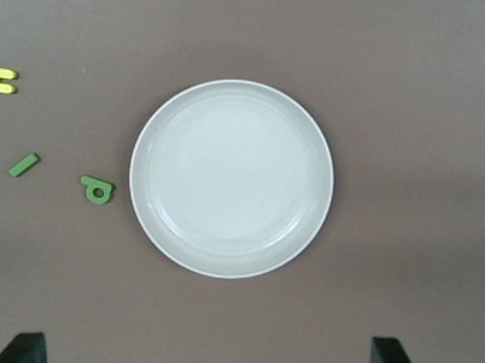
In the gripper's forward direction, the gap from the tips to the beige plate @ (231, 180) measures 395 mm.
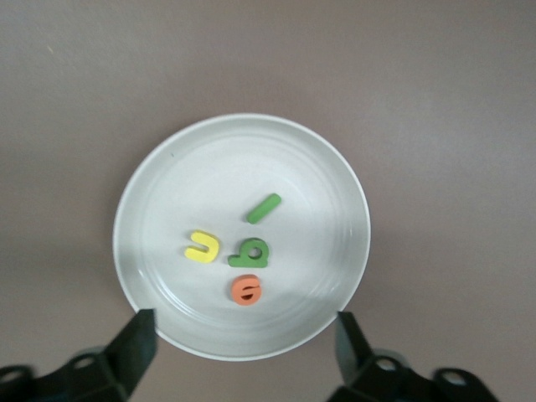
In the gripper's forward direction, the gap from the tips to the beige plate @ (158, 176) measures 87 mm.
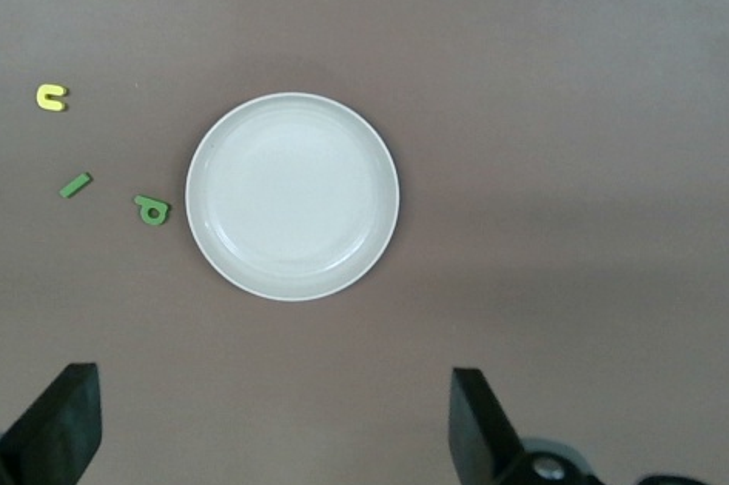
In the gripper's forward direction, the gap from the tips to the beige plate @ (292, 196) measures 414 mm.
